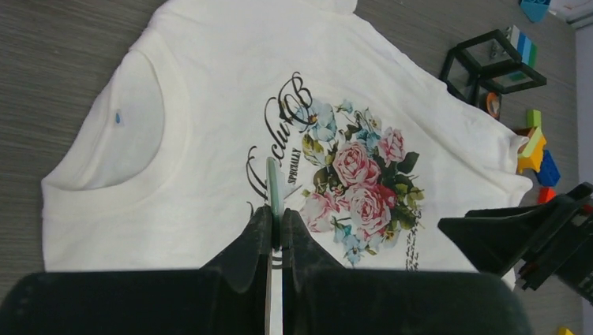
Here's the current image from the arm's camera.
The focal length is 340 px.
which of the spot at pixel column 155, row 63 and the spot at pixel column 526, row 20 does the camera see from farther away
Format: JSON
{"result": "spot at pixel column 526, row 20"}
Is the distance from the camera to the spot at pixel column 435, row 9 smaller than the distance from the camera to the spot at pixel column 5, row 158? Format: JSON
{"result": false}
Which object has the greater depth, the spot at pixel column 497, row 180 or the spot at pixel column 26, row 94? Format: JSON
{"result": "spot at pixel column 497, row 180"}
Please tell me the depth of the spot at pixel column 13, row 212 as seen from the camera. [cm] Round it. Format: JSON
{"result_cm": 27}
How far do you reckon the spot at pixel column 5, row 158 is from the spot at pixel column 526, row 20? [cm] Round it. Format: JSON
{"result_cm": 88}
